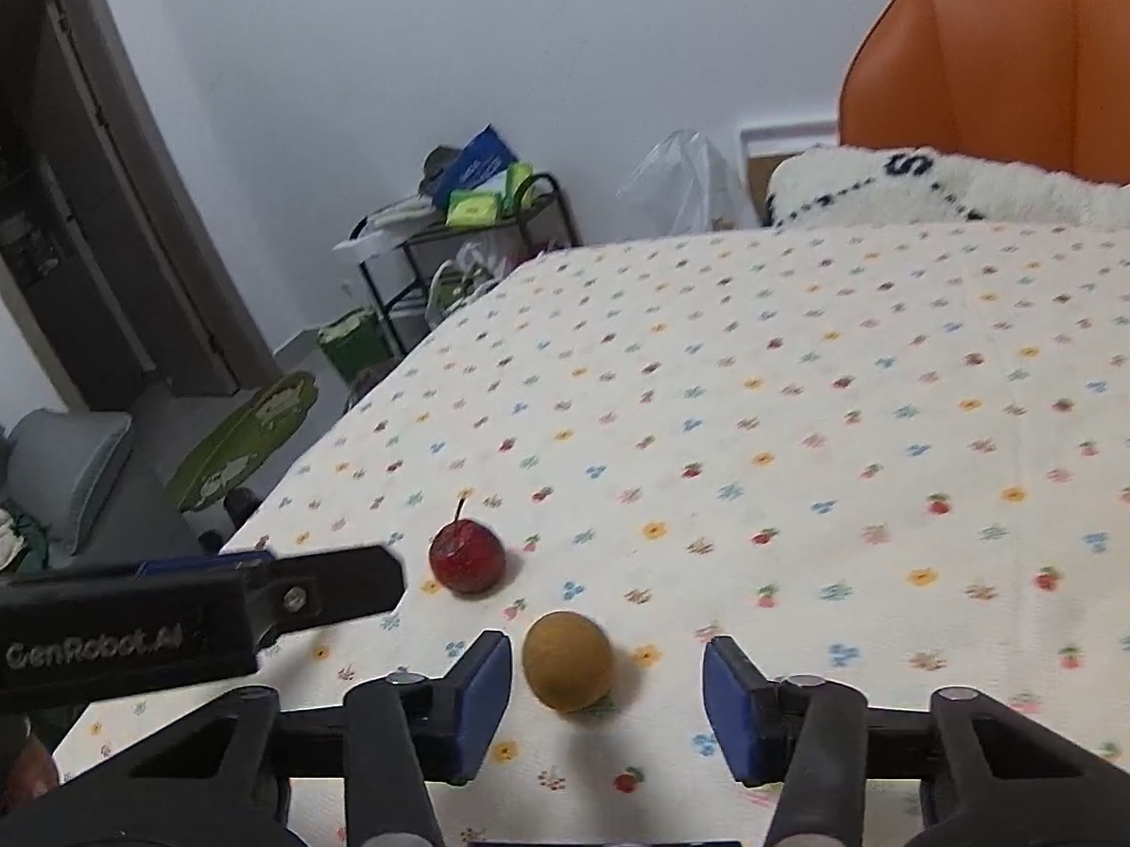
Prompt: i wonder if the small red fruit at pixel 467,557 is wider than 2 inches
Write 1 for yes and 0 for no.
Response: 0

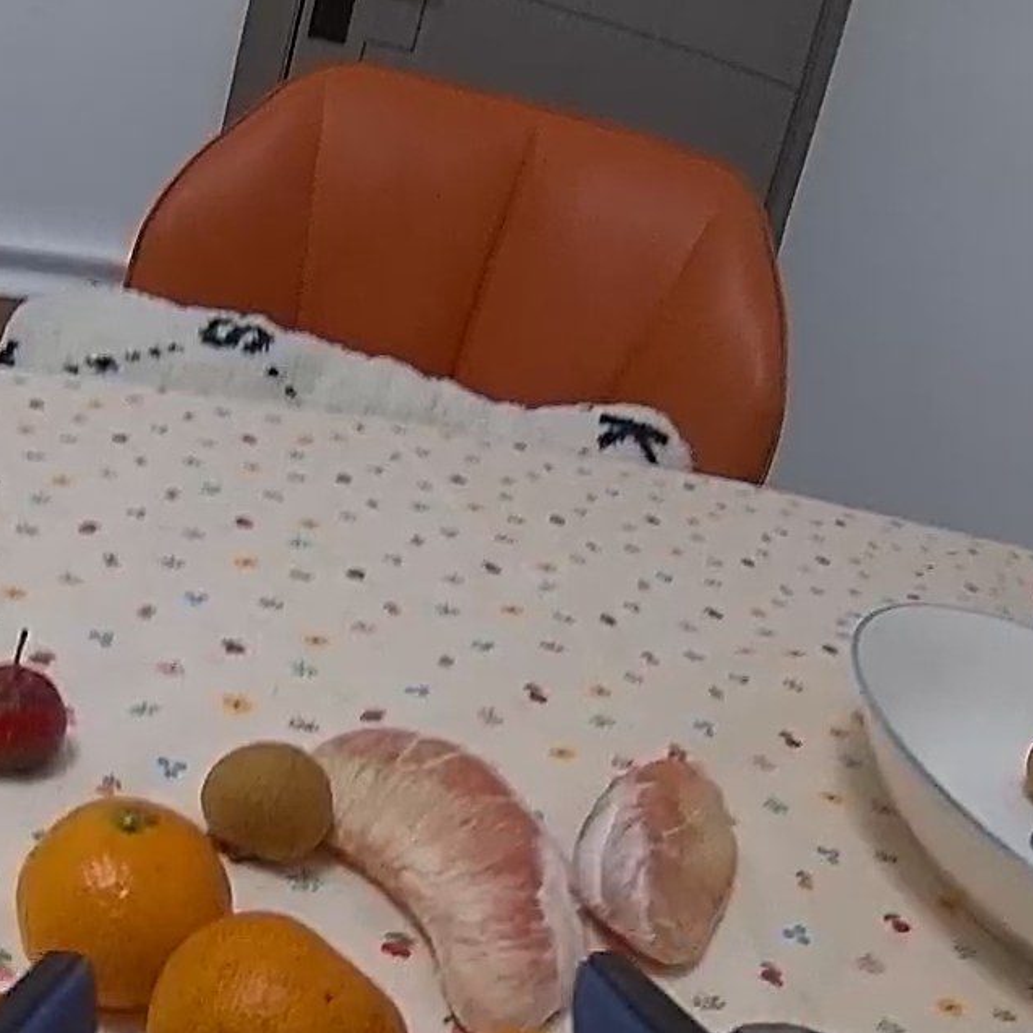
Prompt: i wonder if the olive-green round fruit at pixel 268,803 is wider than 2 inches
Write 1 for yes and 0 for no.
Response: 0

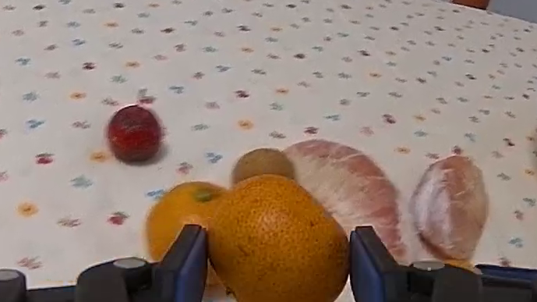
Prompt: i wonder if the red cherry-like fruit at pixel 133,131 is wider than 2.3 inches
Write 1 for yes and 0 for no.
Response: 0

